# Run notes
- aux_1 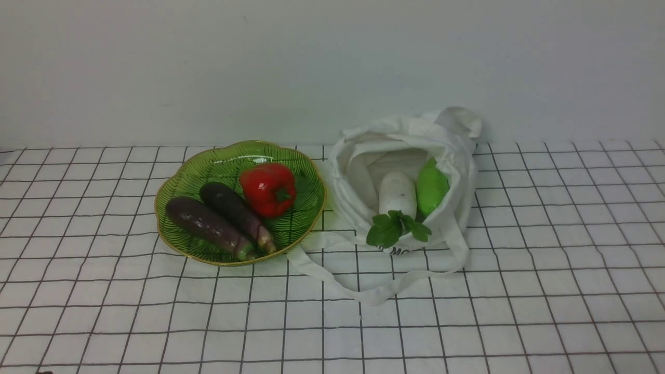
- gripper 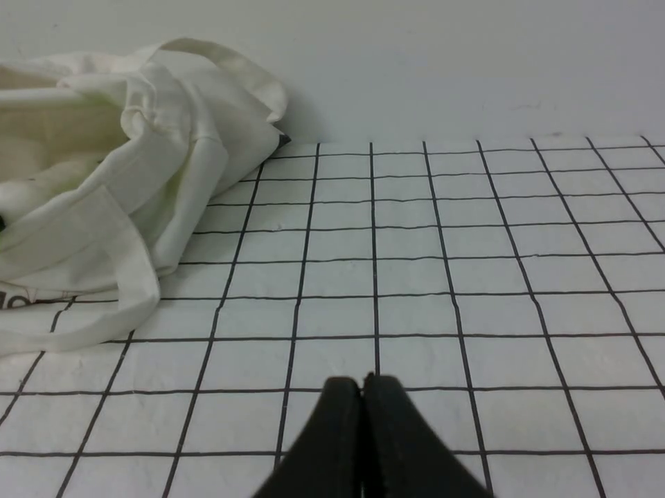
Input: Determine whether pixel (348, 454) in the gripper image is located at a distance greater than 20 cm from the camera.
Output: nope
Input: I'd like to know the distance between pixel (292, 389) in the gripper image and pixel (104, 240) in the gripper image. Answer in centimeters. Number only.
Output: 14.8
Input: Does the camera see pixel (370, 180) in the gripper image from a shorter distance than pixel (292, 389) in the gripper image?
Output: nope
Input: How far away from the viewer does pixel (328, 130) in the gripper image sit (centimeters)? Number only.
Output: 58.9
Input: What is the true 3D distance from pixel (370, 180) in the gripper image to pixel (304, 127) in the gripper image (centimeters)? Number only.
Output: 10.3
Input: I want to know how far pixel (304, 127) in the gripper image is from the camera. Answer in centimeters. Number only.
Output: 58.7
